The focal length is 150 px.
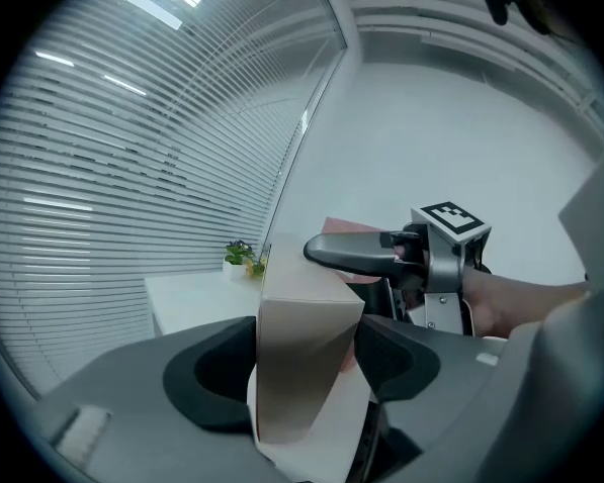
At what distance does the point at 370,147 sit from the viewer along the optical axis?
2.624ft

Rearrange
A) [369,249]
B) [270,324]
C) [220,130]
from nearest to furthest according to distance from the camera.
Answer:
1. [270,324]
2. [369,249]
3. [220,130]

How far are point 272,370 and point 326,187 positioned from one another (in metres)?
0.94

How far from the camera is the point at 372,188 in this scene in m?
0.79

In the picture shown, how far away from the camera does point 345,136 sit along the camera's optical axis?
869 mm

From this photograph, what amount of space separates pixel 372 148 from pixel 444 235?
0.95 metres

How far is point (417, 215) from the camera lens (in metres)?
0.13

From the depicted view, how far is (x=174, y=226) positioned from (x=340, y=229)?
1.574ft

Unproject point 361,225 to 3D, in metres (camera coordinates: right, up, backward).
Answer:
(0.134, 0.035, -0.327)

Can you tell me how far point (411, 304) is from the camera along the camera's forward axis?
128 millimetres

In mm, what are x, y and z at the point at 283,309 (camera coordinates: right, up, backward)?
(-9, -32, -67)

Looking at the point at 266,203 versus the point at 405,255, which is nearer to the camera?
the point at 405,255

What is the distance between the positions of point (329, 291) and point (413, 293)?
0.11 metres

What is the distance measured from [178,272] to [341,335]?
546 millimetres

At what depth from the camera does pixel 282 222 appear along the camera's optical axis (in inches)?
31.23

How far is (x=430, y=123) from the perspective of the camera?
2.058ft

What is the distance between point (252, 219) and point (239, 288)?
1.043ft

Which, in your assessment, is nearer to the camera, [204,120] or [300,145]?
[204,120]

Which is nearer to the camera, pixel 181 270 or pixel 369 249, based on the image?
pixel 369 249

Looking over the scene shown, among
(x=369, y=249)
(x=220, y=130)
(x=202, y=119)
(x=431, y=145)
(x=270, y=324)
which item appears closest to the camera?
(x=270, y=324)

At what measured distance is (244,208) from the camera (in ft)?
2.01

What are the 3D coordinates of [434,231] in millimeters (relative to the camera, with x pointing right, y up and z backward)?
(116, 8, -107)

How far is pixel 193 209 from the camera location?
1.400 feet
